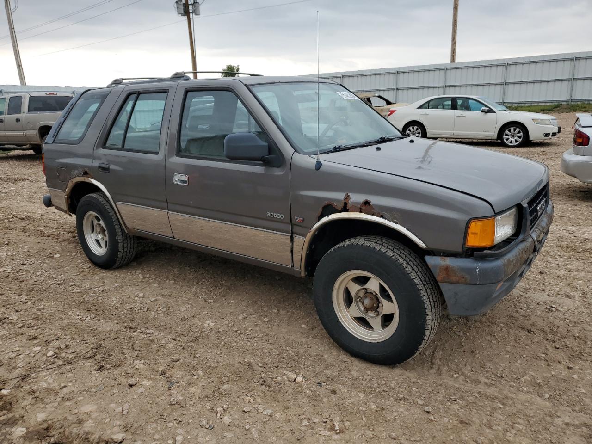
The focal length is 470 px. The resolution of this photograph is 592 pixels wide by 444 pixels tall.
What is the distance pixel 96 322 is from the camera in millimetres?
3799

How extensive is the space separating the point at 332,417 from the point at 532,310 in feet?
6.90

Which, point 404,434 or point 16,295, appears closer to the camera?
point 404,434

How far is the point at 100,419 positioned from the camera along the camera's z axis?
2.65 meters

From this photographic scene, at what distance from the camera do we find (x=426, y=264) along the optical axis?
2.83 m

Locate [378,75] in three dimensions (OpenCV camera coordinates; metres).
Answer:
(4.59, -8.18, 26.52)

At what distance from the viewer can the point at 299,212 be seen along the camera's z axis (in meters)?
3.21

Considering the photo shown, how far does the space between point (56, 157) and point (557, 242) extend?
5.48 metres

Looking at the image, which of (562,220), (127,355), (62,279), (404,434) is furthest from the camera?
(562,220)

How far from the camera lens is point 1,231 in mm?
6434

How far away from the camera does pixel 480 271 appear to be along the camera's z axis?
2633 millimetres

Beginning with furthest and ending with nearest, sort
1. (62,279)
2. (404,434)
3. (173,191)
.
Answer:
(62,279) > (173,191) > (404,434)

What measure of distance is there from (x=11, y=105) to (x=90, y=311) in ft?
39.4

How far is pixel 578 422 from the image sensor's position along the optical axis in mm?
2547

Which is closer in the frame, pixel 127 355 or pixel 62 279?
pixel 127 355

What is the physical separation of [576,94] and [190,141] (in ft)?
78.1

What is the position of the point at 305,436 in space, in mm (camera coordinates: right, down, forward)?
(52, 1128, 2492)

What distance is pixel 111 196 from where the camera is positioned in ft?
14.8

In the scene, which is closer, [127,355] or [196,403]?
[196,403]

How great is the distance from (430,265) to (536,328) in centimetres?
142

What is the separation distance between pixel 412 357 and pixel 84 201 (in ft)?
11.6

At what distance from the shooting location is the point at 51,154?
5.00 metres

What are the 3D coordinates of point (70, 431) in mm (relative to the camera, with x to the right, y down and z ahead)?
(-1213, 1126, 2555)
